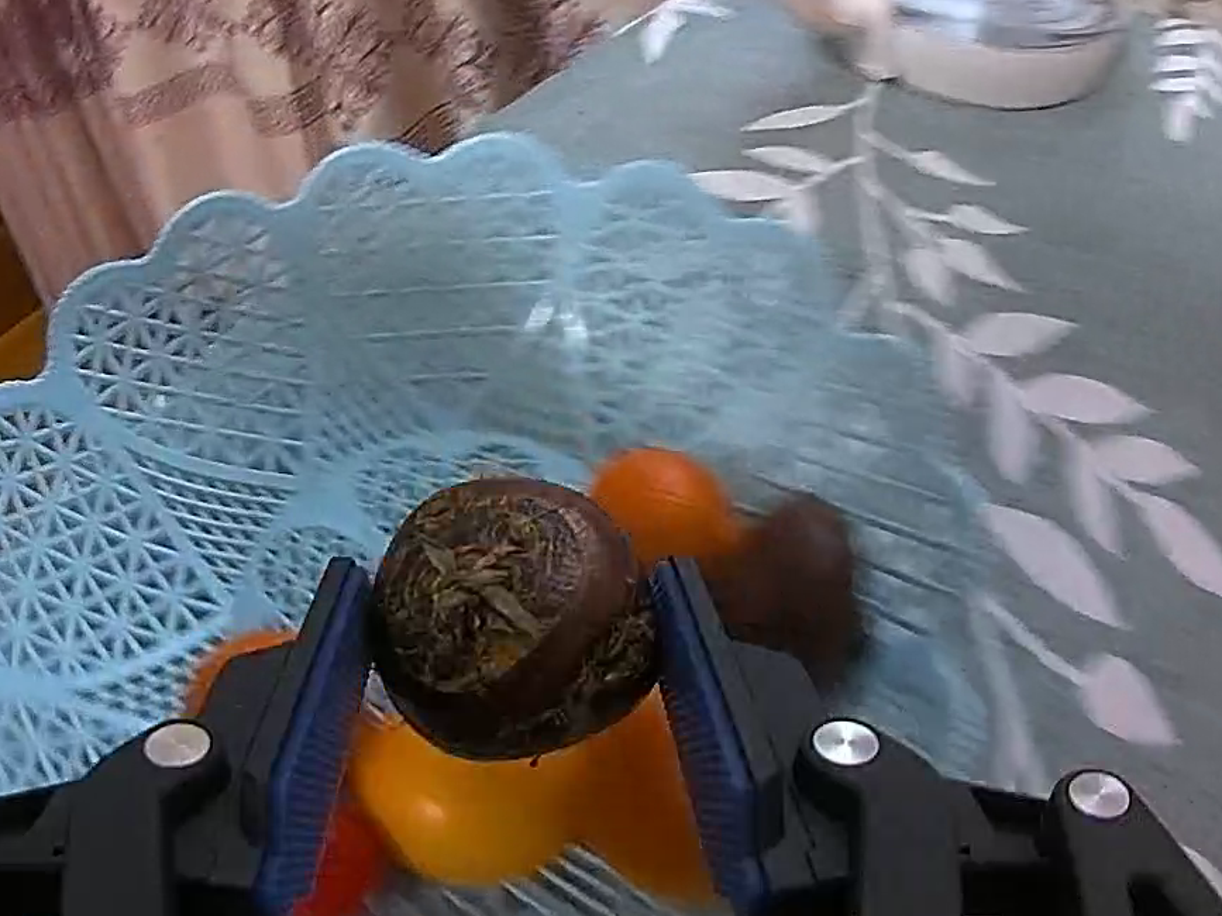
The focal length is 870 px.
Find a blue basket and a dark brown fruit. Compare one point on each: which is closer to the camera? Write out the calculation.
Blue basket: pixel (182, 416), depth ≈ 21.9 cm
Dark brown fruit: pixel (513, 627), depth ≈ 10.1 cm
Compare the depths: 10.1 < 21.9
Closer to the camera: dark brown fruit
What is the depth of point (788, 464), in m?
0.194
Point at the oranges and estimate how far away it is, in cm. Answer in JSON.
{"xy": [492, 803], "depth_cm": 13.7}
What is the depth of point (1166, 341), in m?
0.219
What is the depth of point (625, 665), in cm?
10.4
